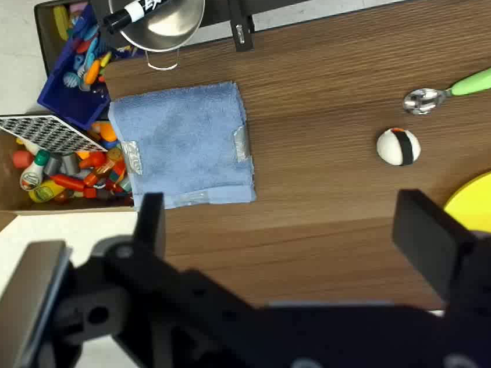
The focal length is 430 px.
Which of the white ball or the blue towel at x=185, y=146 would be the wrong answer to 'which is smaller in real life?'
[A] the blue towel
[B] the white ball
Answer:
[A] the blue towel
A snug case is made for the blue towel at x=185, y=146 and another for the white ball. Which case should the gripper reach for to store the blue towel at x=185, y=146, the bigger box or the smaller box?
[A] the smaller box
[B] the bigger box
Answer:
[B] the bigger box
